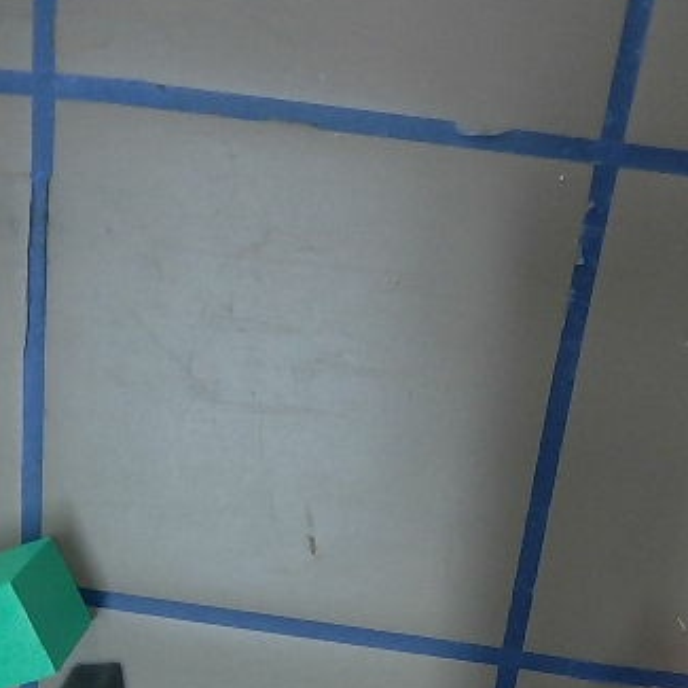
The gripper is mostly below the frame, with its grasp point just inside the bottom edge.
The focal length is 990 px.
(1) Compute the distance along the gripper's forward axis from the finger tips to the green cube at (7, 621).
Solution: about 265 mm
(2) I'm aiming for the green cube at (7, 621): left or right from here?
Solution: left
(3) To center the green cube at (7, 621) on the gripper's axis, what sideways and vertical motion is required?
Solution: left: 172 mm / down: 100 mm
